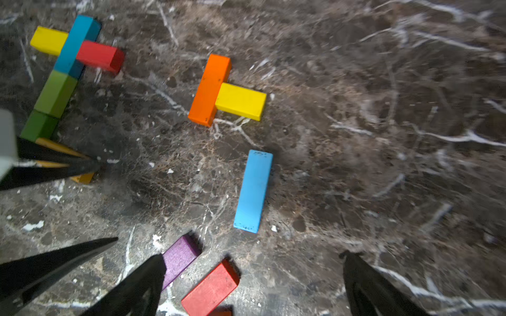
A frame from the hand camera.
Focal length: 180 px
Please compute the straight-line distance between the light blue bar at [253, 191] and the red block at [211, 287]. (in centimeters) 10.7 centimeters
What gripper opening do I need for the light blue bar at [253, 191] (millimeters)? 29 millimeters
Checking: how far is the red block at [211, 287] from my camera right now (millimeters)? 194 millimeters
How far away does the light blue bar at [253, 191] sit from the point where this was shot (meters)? 0.205 meters
